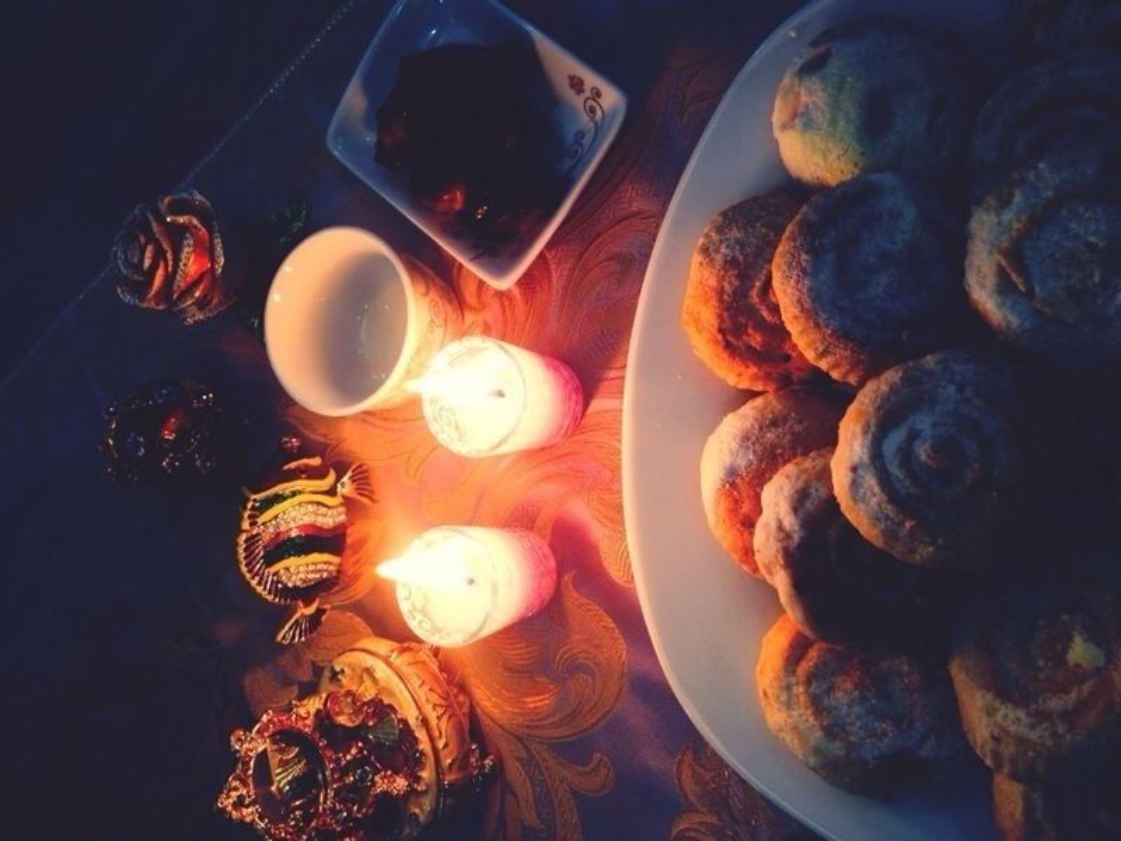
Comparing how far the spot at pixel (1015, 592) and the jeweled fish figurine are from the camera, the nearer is the spot at pixel (1015, 592).
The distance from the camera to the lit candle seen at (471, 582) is 0.476 meters.
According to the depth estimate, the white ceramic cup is 0.529 meters from the camera.
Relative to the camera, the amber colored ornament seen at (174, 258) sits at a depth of 0.531 meters.
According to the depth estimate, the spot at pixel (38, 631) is 0.622 meters from the camera.
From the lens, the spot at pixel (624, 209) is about 0.501 meters away.
